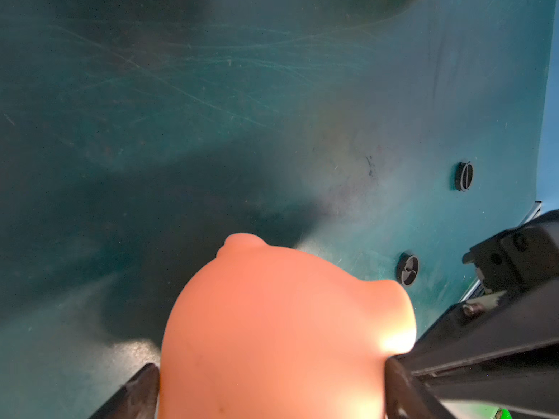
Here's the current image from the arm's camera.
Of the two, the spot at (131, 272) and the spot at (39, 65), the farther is the spot at (131, 272).
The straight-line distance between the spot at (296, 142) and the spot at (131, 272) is 125 mm.
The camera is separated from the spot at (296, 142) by 169 mm.
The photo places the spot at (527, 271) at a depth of 128 mm.
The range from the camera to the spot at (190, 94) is 126 mm.
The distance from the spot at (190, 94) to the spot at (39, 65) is 58 mm.
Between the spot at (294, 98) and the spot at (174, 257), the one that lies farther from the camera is the spot at (294, 98).
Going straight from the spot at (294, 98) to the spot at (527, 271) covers 157 mm.
